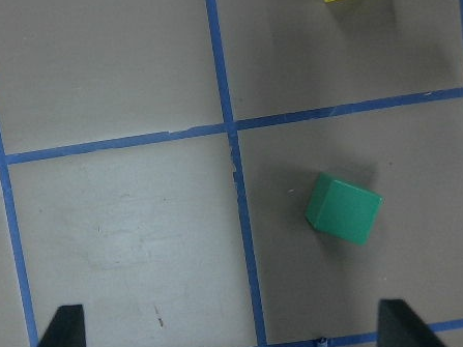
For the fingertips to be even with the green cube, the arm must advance 28 centimetres.
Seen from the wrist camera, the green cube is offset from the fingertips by 13 centimetres to the right.
